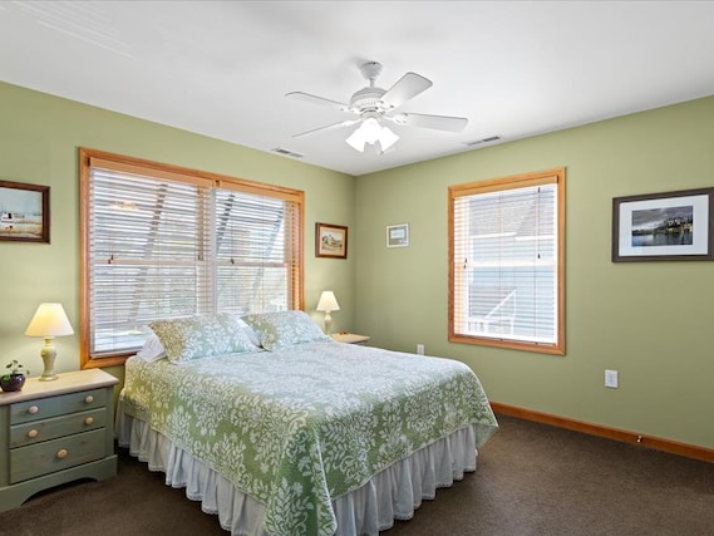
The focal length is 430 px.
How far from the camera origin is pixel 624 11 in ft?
6.77

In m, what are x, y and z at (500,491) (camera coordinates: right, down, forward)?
(0.86, 1.35, 2.60)

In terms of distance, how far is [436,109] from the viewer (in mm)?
3194

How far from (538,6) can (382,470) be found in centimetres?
234

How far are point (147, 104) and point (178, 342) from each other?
1745 mm

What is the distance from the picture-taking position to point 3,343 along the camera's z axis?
2659mm

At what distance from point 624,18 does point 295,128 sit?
7.73ft

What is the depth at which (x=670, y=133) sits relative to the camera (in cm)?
318

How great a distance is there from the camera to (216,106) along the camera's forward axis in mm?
3119

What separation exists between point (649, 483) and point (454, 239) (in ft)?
8.19

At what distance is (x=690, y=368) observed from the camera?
3.11 meters

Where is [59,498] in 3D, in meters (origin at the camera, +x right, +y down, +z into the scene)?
(-1.73, 1.34, 2.42)

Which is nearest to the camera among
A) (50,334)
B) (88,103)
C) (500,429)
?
(50,334)

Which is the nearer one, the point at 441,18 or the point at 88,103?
the point at 441,18

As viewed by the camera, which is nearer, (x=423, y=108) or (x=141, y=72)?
(x=141, y=72)

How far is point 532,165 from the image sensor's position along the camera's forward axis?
3874 mm

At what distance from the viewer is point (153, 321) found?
324 centimetres

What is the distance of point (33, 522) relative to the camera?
2189 mm

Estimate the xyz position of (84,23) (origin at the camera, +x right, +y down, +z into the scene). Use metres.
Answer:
(-1.36, -1.22, 2.08)

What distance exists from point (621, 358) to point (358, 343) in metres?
2.35

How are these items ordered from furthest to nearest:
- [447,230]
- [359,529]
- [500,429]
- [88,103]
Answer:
1. [447,230]
2. [500,429]
3. [88,103]
4. [359,529]

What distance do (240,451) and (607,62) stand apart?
2.95 m

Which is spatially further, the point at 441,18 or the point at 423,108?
the point at 423,108
